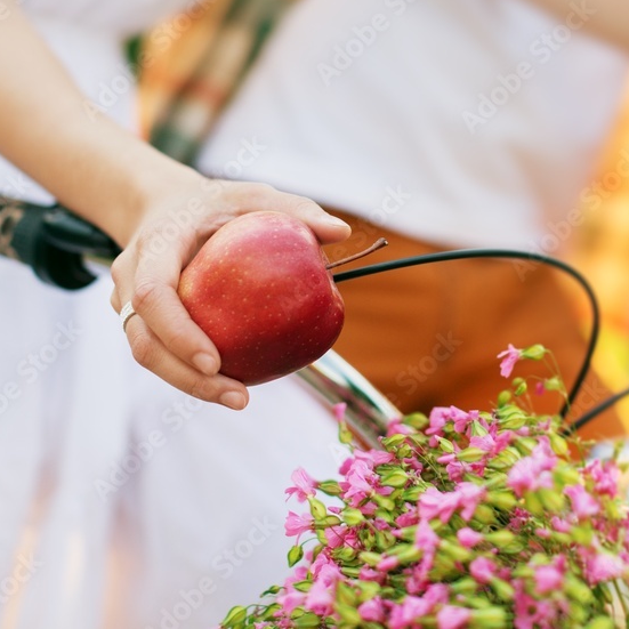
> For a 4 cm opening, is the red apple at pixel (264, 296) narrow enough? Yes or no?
No
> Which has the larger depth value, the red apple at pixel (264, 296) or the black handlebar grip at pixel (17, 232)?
black handlebar grip
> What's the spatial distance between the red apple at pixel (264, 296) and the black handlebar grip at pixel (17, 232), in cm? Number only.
18.0
